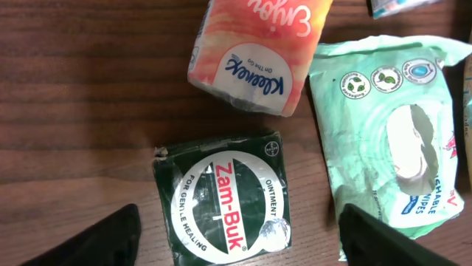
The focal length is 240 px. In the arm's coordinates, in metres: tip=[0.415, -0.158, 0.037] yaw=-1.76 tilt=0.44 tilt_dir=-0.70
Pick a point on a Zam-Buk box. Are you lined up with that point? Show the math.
Zam-Buk box: pixel (220, 199)
Spot straight below the gripper: (226, 200)
Error right in the image ≈ -0.003 m
Error up in the image ≈ 0.000 m
Image right, in the arm's axes = (cos(yaw), sin(yaw)) = (cos(-1.76), sin(-1.76)) = (-0.188, -0.982)
Image up, in the arm's axes = (-sin(yaw), cos(yaw)) = (0.982, -0.188)
Move = error right * image right + error up * image up = -0.003 * (-0.188, -0.982) + 0.000 * (0.982, -0.188) = (0.001, 0.003) m
Target = tip + move = (0.415, -0.158) + (0.001, 0.003) = (0.416, -0.155) m
Distance to move = sqrt(0.001^2 + 0.003^2) = 0.003 m
Lined up (within 0.02 m)? 0.003 < 0.02, so yes
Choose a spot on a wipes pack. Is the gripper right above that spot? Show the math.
Wipes pack: pixel (390, 140)
Spot straight below the gripper: (226, 200)
Error right in the image ≈ 0.076 m
Error up in the image ≈ 0.030 m
Image right, in the arm's axes = (cos(yaw), sin(yaw)) = (cos(-1.76), sin(-1.76)) = (-0.188, -0.982)
Image up, in the arm's axes = (-sin(yaw), cos(yaw)) = (0.982, -0.188)
Move = error right * image right + error up * image up = 0.076 * (-0.188, -0.982) + 0.030 * (0.982, -0.188) = (0.015, -0.080) m
Target = tip + move = (0.415, -0.158) + (0.015, -0.080) = (0.430, -0.238) m
Distance to move = sqrt(0.015^2 + (-0.080)^2) = 0.081 m
Lined up (within 0.02 m)? 0.081 >= 0.02, so no
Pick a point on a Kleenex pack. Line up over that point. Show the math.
Kleenex pack: pixel (257, 51)
Spot straight below the gripper: (226, 200)
Error right in the image ≈ 0.011 m
Error up in the image ≈ 0.068 m
Image right, in the arm's axes = (cos(yaw), sin(yaw)) = (cos(-1.76), sin(-1.76)) = (-0.188, -0.982)
Image up, in the arm's axes = (-sin(yaw), cos(yaw)) = (0.982, -0.188)
Move = error right * image right + error up * image up = 0.011 * (-0.188, -0.982) + 0.068 * (0.982, -0.188) = (0.065, -0.024) m
Target = tip + move = (0.415, -0.158) + (0.065, -0.024) = (0.480, -0.182) m
Distance to move = sqrt(0.065^2 + (-0.024)^2) = 0.069 m
Lined up already (within 0.02 m)? 0.069 >= 0.02, so no
